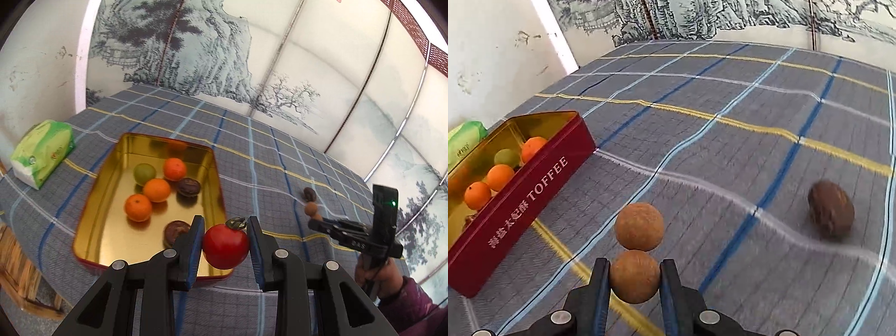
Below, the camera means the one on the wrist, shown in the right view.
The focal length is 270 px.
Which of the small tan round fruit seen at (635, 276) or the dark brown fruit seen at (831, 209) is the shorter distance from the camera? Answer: Going with the small tan round fruit.
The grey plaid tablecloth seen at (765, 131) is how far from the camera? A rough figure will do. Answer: The camera is 25 centimeters from the grey plaid tablecloth seen at (765, 131).
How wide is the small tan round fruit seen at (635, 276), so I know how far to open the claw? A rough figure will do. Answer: Best guess: 2 centimeters.
